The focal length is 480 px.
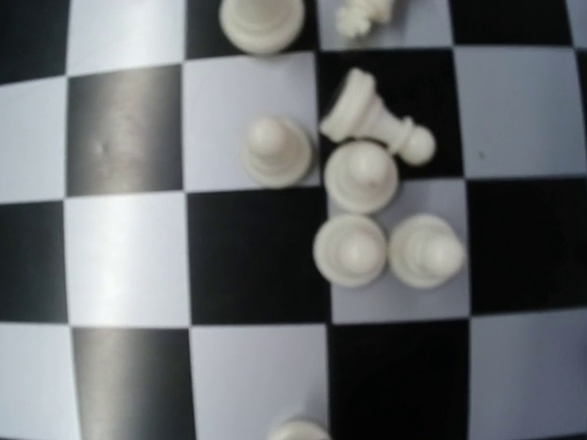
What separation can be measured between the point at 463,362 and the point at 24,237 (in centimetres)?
11.2

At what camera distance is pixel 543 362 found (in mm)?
104

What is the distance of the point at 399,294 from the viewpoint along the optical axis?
107mm

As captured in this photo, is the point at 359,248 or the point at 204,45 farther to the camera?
the point at 204,45

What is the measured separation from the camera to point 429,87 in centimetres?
10.8

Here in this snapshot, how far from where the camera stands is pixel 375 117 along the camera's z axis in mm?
98

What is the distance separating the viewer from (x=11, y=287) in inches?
4.45

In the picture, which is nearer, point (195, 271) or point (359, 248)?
point (359, 248)

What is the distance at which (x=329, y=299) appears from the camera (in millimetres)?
108

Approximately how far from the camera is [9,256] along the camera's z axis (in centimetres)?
11.3

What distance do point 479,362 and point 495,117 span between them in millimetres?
57

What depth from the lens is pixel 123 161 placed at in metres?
0.112

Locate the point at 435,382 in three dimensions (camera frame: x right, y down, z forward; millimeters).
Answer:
(33, 38, 106)

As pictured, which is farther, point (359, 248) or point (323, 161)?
point (323, 161)

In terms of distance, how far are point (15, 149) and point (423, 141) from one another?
10.1 cm

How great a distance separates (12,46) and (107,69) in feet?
0.102

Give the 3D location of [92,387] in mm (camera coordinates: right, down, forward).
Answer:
(-50, 42, 111)

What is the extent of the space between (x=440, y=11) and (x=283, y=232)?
0.214 ft

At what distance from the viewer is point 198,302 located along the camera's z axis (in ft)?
0.360

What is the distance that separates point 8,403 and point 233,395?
6.2cm

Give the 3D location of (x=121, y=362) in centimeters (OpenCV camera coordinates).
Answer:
(-4.2, 3.5, 11.1)
